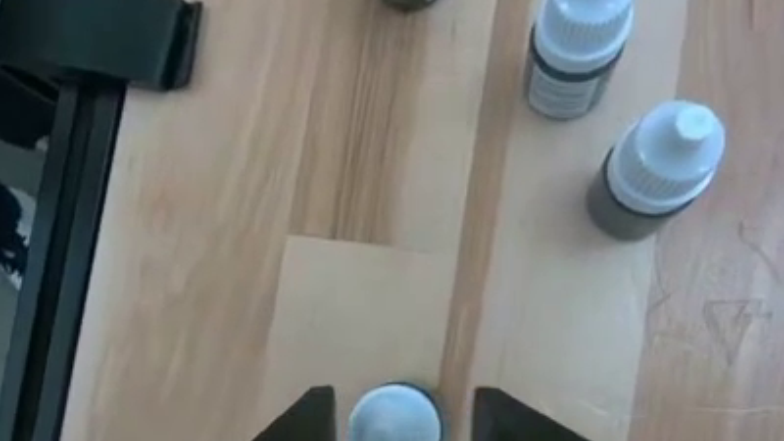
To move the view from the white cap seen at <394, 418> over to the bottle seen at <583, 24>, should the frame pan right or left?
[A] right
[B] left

A

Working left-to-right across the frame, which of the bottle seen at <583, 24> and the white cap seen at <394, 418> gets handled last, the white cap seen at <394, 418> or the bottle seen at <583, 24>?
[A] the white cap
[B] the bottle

B

